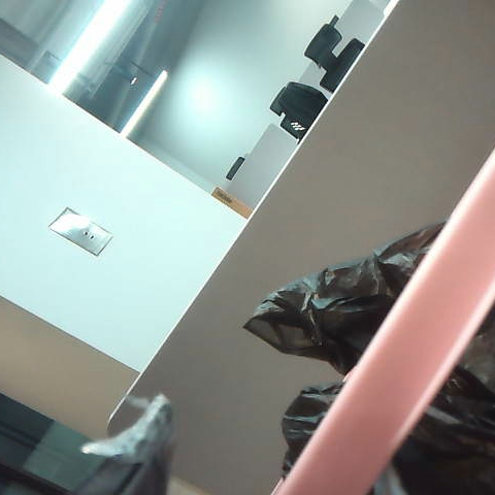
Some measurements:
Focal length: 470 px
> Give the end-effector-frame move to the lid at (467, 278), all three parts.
Shift 1.4 inches to the right, 1.5 inches up and 0.0 inches forward.
